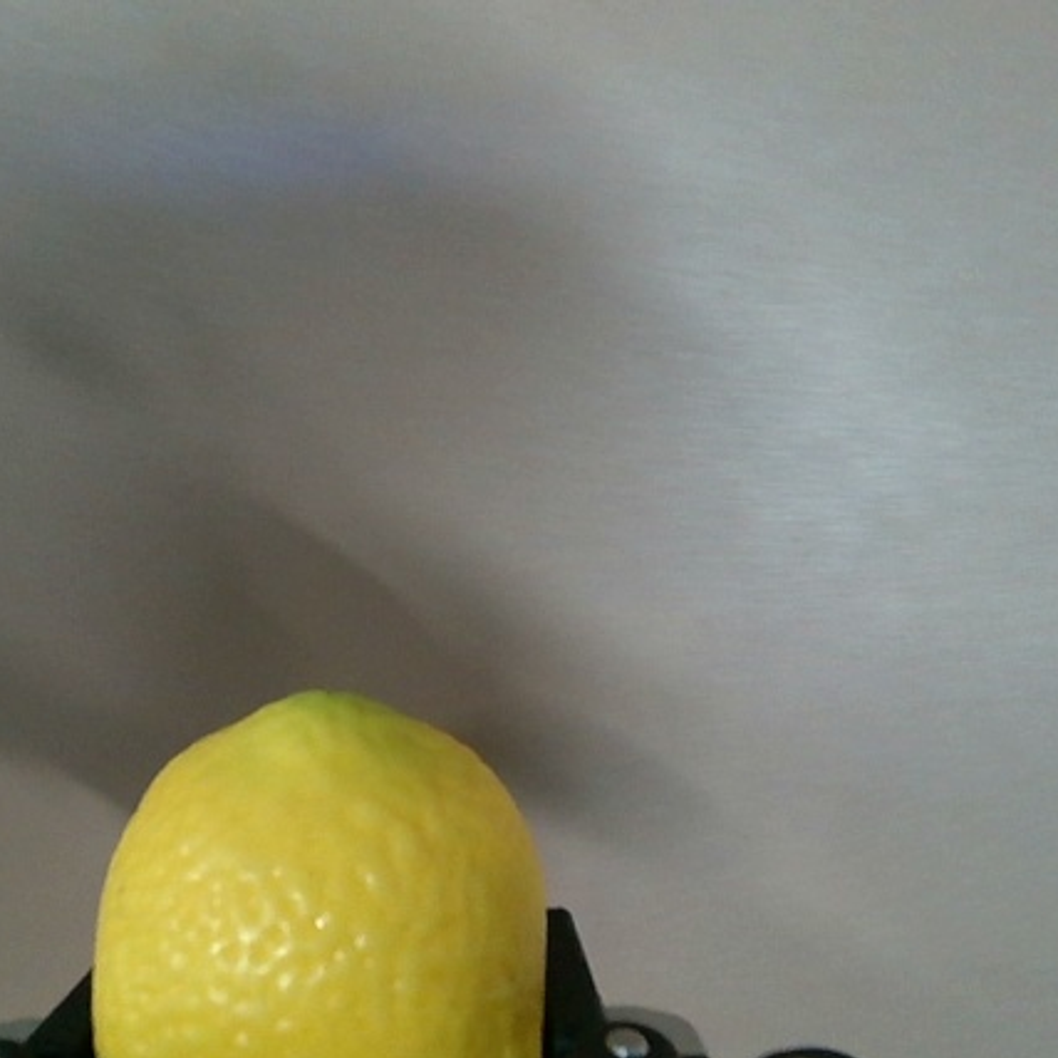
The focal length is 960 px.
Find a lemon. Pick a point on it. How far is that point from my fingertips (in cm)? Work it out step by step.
Where the fingertips would meet: at (349, 947), depth ≈ 16.4 cm
Lemon: at (320, 955), depth ≈ 10.4 cm
Ahead = object depth - fingertip depth = 10.4 - 16.4 = -6.0 cm
Right of the fingertips ≈ 0.1 cm
Down from the fingertips ≈ -2.1 cm
Straight-line distance = sqrt(ahead^2 + right^2 + down^2) = sqrt((-6.0)^2 + 0.1^2 + (-2.1)^2) = 6.4 cm
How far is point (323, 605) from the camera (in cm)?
18.7
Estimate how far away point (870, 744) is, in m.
0.183
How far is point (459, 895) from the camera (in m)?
0.112
